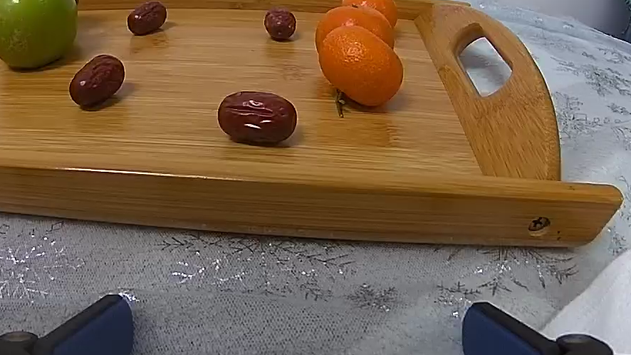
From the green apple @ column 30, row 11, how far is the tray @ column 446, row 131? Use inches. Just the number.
9.1

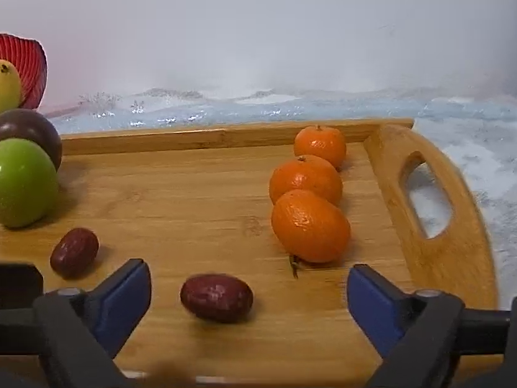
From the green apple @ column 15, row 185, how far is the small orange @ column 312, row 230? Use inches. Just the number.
7.3

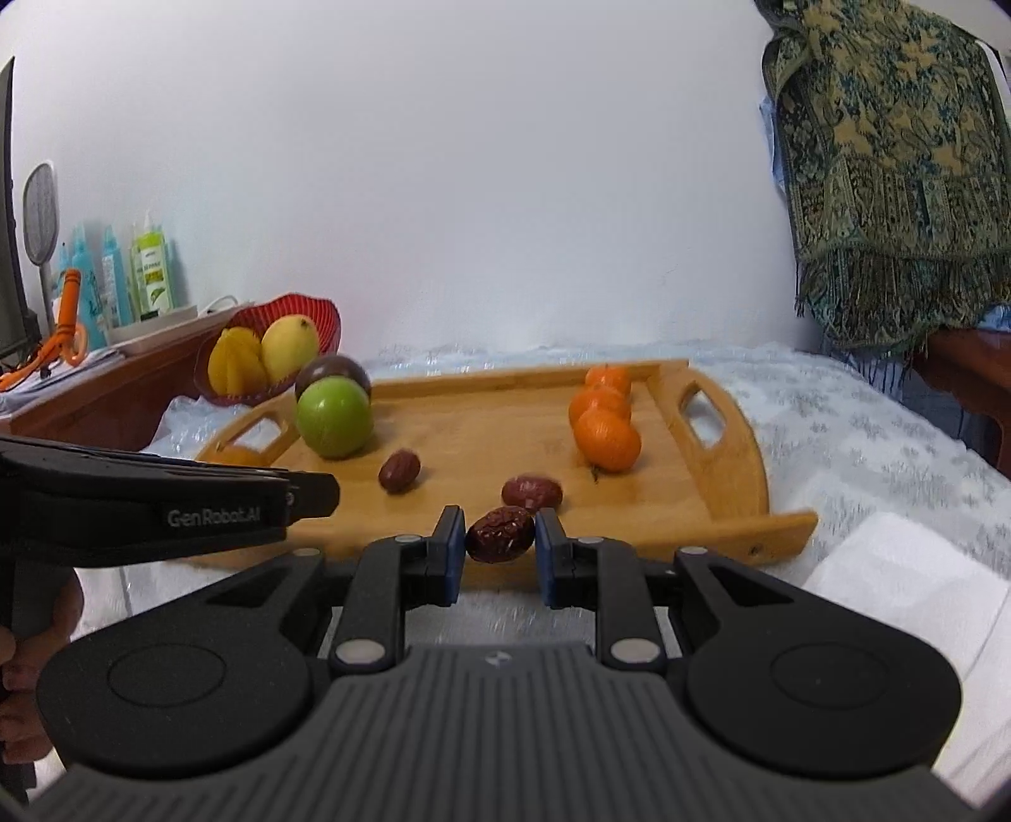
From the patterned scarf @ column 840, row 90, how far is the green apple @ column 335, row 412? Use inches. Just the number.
31.1

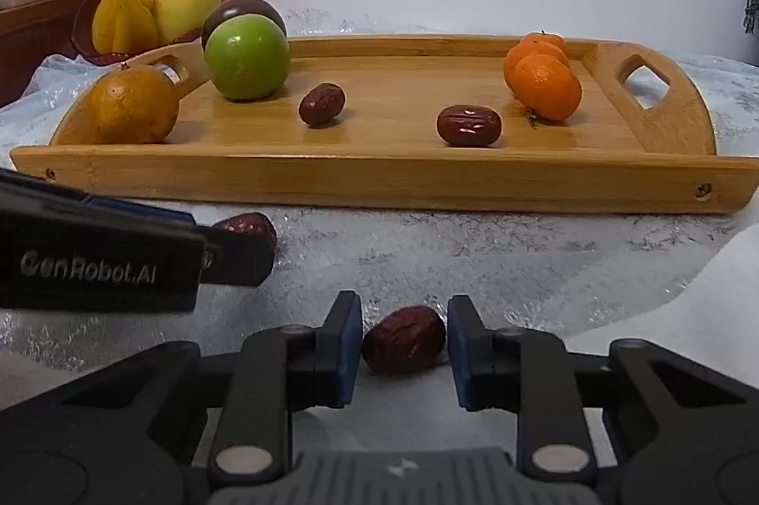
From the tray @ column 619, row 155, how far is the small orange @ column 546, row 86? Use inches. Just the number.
3.3

